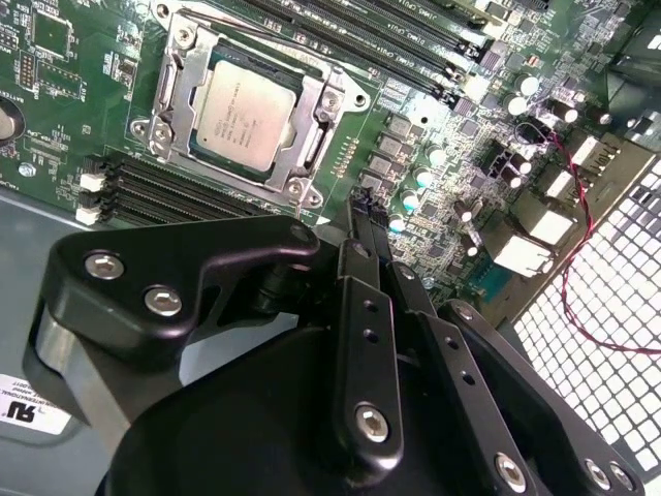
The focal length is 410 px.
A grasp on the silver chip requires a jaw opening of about 3.9 centimetres.
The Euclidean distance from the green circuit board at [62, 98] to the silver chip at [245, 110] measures 9.2 centimetres.
